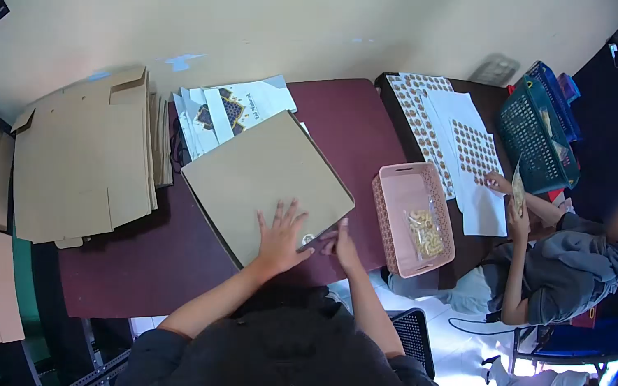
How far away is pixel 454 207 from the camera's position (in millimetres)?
772

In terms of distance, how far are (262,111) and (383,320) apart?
64.0cm

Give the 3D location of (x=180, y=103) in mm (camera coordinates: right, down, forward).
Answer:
(-381, -269, 652)

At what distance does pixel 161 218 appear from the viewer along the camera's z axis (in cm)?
58.8

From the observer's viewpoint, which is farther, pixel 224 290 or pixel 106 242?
pixel 106 242

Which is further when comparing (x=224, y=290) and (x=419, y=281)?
(x=419, y=281)

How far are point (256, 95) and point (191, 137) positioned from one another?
0.238 m

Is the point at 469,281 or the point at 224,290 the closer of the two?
the point at 224,290

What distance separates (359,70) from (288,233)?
2.203ft

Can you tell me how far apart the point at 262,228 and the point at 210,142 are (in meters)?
0.297

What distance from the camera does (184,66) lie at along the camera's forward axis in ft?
1.818

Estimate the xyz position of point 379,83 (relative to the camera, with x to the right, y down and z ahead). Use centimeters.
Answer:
(29.6, -43.3, 92.3)

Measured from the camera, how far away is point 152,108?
0.587m

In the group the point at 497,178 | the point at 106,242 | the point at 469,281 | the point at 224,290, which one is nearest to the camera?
the point at 224,290

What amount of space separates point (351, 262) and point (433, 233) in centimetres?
34.9

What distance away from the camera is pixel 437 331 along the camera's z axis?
1591mm

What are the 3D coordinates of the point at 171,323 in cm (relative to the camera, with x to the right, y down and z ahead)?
(-22.3, 22.6, 33.8)

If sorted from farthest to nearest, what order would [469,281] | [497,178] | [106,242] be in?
[497,178]
[469,281]
[106,242]

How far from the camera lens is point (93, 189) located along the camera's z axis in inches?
15.43

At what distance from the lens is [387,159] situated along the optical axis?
805mm

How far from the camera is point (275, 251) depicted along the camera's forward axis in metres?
0.493

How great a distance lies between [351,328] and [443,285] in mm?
630

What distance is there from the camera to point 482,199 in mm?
826
